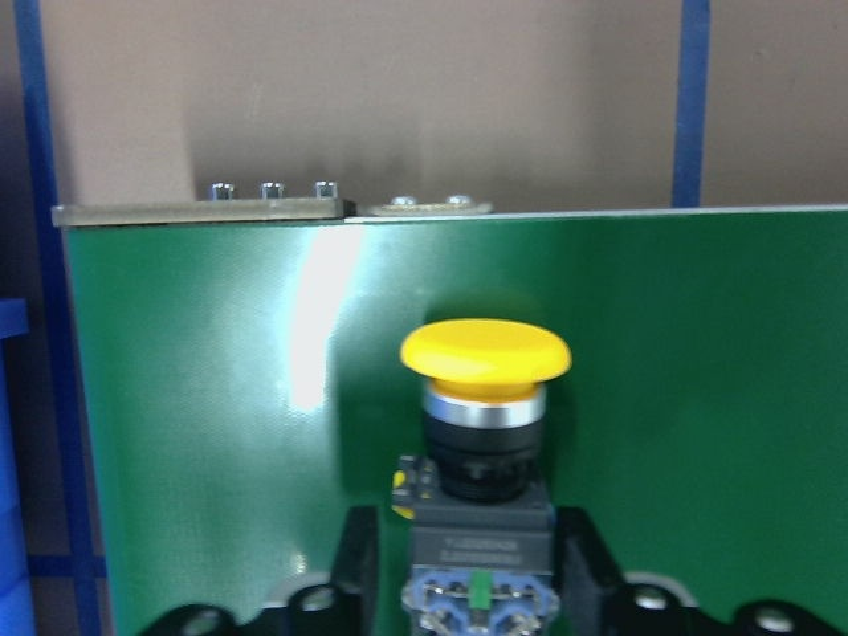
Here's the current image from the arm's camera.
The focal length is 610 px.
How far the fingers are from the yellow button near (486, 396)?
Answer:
4.3cm
